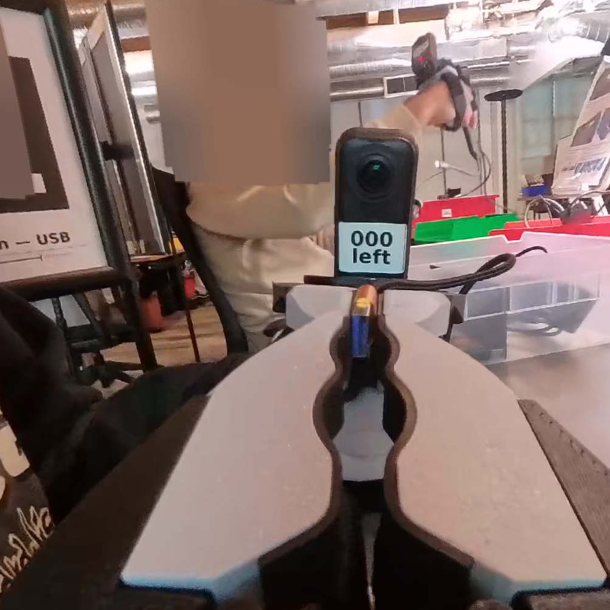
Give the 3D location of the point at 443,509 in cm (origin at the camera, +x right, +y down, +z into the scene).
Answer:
(2.1, 3.1, 6.9)

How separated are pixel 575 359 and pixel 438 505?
44.2cm

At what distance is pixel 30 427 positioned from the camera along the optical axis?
12.94 inches

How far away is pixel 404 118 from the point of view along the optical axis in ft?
5.976

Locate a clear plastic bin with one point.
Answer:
[571, 272]

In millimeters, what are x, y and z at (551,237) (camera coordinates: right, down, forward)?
(306, -81, 580)

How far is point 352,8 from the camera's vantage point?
14.671 ft

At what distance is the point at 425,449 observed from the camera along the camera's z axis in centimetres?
8.0

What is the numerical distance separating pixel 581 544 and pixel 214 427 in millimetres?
62

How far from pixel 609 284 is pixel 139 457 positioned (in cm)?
48.6

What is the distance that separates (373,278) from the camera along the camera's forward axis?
29.1 cm

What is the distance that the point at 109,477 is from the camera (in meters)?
0.080

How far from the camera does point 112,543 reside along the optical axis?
2.71 inches

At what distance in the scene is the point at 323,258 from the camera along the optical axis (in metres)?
1.106
